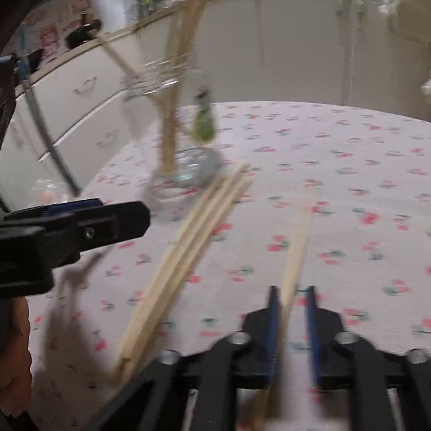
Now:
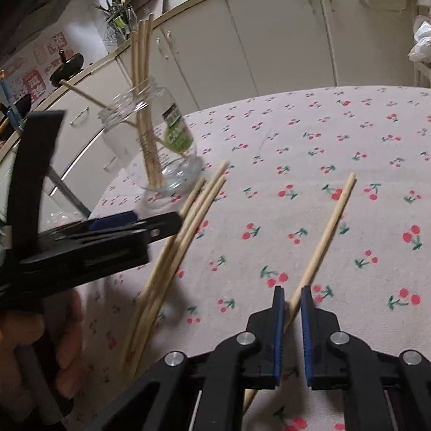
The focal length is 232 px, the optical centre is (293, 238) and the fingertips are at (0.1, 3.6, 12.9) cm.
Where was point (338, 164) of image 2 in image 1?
[366, 188]
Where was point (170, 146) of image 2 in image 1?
[197, 132]
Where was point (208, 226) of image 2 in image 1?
[230, 230]
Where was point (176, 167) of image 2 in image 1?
[192, 157]
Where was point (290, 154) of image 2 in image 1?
[319, 169]
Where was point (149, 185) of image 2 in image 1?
[159, 171]
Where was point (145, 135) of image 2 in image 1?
[170, 115]
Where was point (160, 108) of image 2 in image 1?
[192, 89]
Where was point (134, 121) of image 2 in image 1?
[160, 97]
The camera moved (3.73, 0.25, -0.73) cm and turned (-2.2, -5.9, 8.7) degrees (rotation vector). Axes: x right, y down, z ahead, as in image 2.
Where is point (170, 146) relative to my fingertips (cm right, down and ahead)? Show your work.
Same point in image 1: (197, 132)
Lens distortion: too large to triangulate
Depth by eye ≈ 18.7 cm
Right of the camera ≈ -11.7 cm
Down from the camera ≈ -8.8 cm
From the fingertips = (right, down, depth) - fingertips = (-11.7, -8.8, 18.7) - (0.1, 3.6, 12.9) = (-11.8, -12.4, 5.8) cm
If I closed now, would that point be between the fingertips? no
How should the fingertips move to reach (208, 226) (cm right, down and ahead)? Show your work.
Same point in image 1: (230, 230)
Lens distortion: small
Without the rotation = (230, 230) rotated by (2.2, 5.9, -8.7) degrees = (254, 229)
Disparity in x = 254 - 208 = 46 px
Pixels from centre = 254 - 293 = -39 px
Depth = (focal length · move right - pixels from centre · move ahead) / disparity = (232 · 3.73 - (-39) · (-0.73)) / 46 = (865.36 - 28.47) / 46 = 836.89 / 46 = 18.2 cm
Right of the camera ≈ -7.0 cm
Down from the camera ≈ -1.0 cm
From the fingertips = (right, down, depth) - fingertips = (-7.0, -1.0, 18.2) - (0.1, 3.6, 12.9) = (-7.1, -4.6, 5.3) cm
If I closed now, would that point be between the fingertips? no
